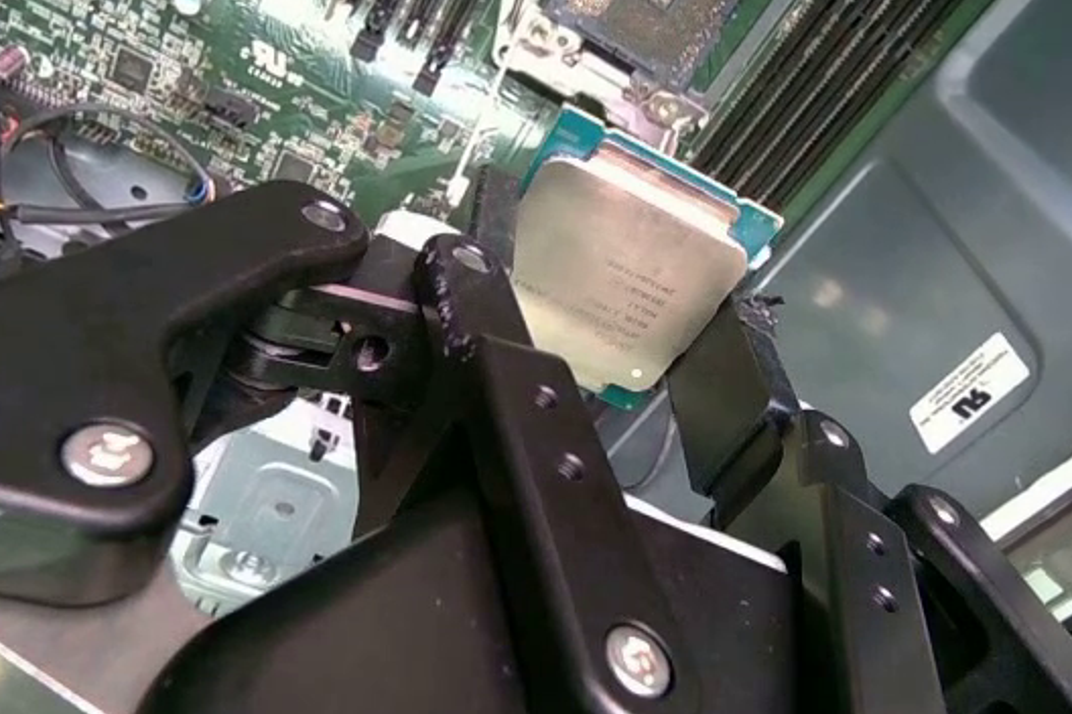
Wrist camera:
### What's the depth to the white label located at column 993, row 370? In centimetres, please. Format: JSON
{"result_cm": 18.6}

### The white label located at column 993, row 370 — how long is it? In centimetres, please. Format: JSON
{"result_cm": 2.9}

